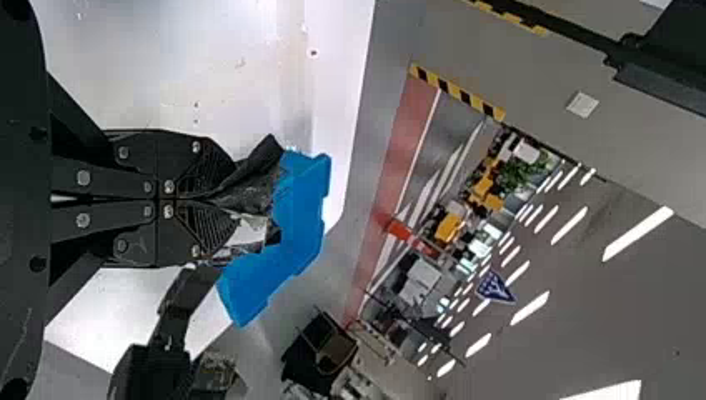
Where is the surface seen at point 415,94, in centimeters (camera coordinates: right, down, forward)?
(54.0, -91.0, 313.5)

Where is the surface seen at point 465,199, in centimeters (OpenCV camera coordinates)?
(288.4, 1.3, 928.6)

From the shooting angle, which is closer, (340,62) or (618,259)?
(340,62)

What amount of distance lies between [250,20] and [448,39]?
2289 mm

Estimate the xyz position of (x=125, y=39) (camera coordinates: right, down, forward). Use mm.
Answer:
(-191, -134, 300)

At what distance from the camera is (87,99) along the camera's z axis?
0.997 ft

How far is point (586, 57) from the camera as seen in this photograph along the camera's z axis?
6.444ft

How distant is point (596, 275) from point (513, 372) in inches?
63.22

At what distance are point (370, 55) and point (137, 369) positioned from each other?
2.154 metres

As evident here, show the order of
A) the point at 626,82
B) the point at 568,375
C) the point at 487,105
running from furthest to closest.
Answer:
the point at 568,375
the point at 487,105
the point at 626,82

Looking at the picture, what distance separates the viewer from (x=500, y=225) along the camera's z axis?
900.1cm

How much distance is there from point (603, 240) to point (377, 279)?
140.09 inches

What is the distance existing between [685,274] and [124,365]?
4.269 m

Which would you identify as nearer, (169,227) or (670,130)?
(169,227)

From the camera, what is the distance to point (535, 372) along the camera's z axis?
422.9 centimetres

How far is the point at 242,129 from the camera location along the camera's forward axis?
48.2cm

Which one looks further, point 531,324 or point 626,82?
point 531,324

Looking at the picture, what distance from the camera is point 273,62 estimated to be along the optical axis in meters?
0.457

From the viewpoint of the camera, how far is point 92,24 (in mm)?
275

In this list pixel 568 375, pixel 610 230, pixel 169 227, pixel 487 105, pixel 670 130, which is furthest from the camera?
pixel 610 230

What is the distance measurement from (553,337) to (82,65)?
5185 mm

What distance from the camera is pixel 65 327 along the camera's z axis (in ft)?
1.403

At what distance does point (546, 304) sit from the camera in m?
4.972
